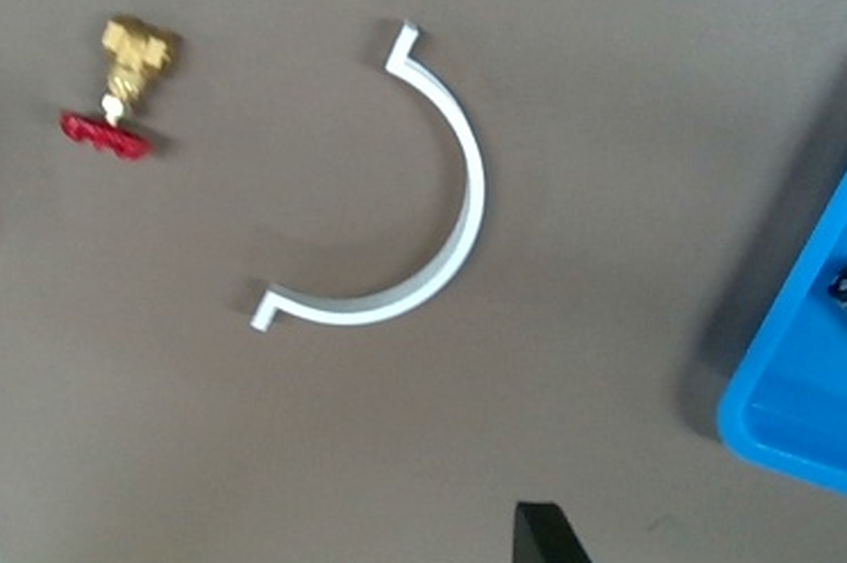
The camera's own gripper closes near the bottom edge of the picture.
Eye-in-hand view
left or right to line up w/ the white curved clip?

right

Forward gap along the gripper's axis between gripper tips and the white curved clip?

approx. 0.35 meters

